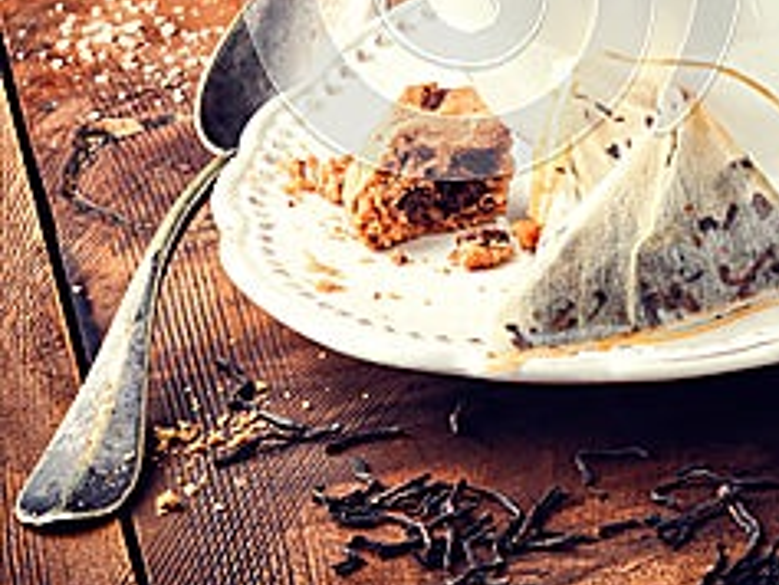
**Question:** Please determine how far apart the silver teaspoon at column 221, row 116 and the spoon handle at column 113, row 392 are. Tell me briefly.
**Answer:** 79 millimetres

